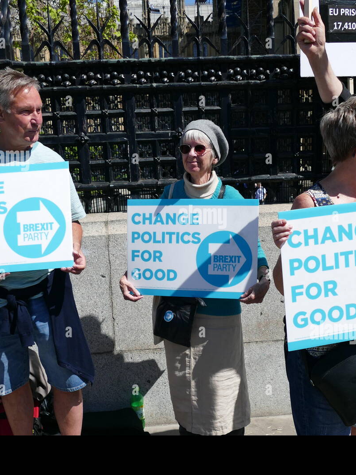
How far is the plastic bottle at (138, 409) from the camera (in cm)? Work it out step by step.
Edge pixels: (139, 388), (142, 426)
Real span ≈ 30.0 cm
Span in pixels = √((142 - 139)² + (426 - 388)²) = 38 px
Focal length ≈ 530 px
Distance from the camera = focal length × real span / span in pixels = 530 × 30.0 / 38 = 418.4 cm
